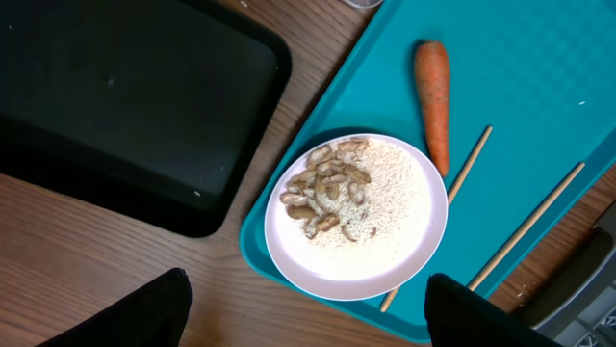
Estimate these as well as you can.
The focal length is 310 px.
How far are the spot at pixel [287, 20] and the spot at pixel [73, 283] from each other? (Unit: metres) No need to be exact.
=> 0.34 metres
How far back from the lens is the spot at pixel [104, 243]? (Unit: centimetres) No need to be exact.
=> 31 centimetres
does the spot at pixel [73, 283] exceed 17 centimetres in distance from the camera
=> yep
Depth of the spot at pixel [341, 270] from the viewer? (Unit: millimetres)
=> 344 millimetres
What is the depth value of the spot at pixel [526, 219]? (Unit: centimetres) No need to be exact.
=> 36 centimetres
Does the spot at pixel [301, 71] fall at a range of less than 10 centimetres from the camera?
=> nope
